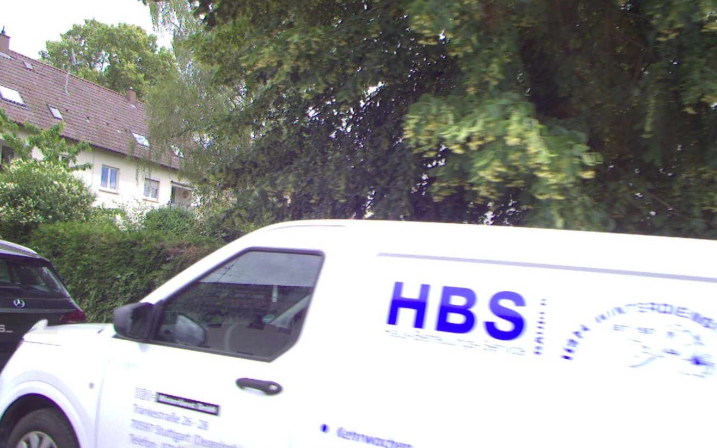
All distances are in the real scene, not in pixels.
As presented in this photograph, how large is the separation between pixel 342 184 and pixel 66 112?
1229 inches

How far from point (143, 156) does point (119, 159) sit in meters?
1.62

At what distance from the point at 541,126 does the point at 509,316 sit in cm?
111

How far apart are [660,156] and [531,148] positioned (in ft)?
4.89

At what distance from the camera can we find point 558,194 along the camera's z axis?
3.03 metres

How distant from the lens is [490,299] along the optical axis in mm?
1965

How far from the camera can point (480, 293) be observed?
198 centimetres

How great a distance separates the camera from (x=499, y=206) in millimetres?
3607

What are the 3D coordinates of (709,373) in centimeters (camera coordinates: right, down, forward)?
(108, 44, 164)

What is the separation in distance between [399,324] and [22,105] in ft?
103

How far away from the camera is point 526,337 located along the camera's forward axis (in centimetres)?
186

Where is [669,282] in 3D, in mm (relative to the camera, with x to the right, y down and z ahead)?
(1023, 186, 1782)

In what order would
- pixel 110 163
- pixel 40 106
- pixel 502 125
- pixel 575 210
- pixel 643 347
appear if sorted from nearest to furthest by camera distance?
pixel 643 347
pixel 502 125
pixel 575 210
pixel 40 106
pixel 110 163

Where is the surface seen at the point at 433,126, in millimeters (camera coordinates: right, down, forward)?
(438, -545, 3226)

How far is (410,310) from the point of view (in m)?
2.08

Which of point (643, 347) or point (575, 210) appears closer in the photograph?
point (643, 347)

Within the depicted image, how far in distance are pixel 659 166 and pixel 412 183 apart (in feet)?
6.42

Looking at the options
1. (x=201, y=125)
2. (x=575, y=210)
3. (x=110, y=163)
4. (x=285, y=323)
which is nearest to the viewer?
(x=575, y=210)

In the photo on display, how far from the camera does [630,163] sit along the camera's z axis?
14.3 feet

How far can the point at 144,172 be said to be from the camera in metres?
28.3

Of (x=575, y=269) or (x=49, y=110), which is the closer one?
(x=575, y=269)

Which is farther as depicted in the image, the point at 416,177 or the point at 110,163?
the point at 110,163

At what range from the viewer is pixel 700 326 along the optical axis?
67.2 inches
